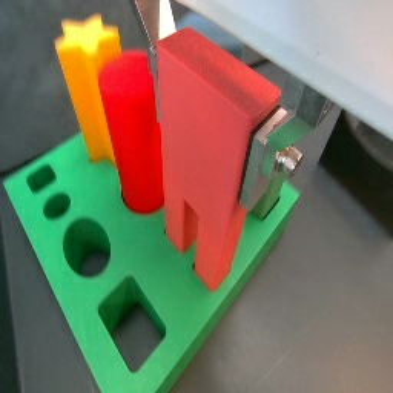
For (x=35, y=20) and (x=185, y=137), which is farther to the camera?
(x=35, y=20)

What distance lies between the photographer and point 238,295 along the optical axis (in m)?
0.258

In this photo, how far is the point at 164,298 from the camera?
0.204 metres

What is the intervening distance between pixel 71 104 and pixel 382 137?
1.522 ft

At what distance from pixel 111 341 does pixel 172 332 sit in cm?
4.8

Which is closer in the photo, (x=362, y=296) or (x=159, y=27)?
(x=159, y=27)

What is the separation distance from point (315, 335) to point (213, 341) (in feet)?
0.337

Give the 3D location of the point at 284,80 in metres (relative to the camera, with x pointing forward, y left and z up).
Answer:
(0.469, -0.182, 0.173)

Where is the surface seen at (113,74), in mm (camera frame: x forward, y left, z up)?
(182, 60, 71)

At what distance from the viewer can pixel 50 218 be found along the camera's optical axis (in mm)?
255

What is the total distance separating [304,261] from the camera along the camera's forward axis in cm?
27.9

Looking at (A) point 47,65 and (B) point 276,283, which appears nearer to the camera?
(B) point 276,283

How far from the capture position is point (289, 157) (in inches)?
3.96

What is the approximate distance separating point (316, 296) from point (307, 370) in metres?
0.060

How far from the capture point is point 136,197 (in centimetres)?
23.1

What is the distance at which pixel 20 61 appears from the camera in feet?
1.061

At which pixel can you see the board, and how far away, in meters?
(68, 292), 0.204 meters

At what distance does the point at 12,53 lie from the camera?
12.58 inches
